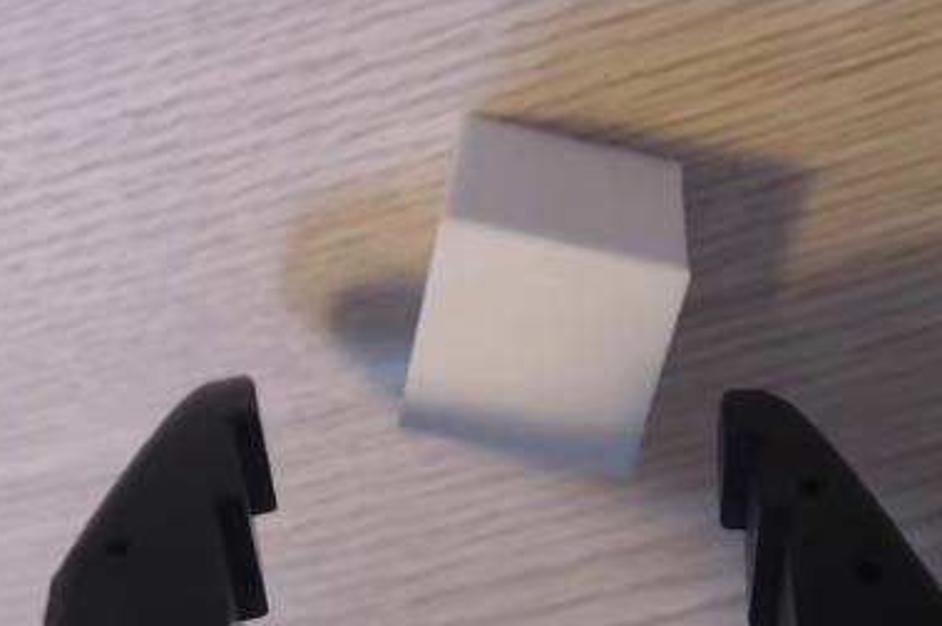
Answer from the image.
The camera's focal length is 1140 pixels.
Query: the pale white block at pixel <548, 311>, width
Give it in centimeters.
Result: Looks like 2.5 cm.
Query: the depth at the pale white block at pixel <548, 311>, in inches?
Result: Roughly 4.4 in from the viewpoint.
